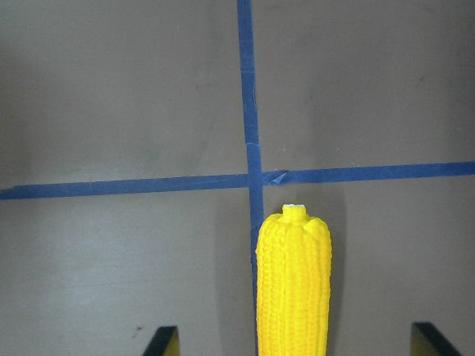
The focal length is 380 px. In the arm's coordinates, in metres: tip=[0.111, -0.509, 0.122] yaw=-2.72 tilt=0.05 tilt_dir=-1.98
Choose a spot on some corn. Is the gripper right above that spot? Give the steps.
Corn: at (294, 247)
Spot straight below the gripper: (280, 278)
Error right in the image ~ 0.009 m
Error up in the image ~ 0.020 m
Image right, in the arm's axes = (cos(yaw), sin(yaw)) = (cos(-2.72), sin(-2.72)) = (-0.912, -0.409)
Image up, in the arm's axes = (-sin(yaw), cos(yaw)) = (0.409, -0.912)
Move = error right * image right + error up * image up = 0.009 * (-0.912, -0.409) + 0.020 * (0.409, -0.912) = (0.000, -0.022) m
Goal = tip + move = (0.111, -0.509) + (0.000, -0.022) = (0.111, -0.531) m
Length of the move = sqrt(0.000**2 + (-0.022)**2) = 0.022 m
Lined up (within 0.02 m)? 0.022 >= 0.02, so no
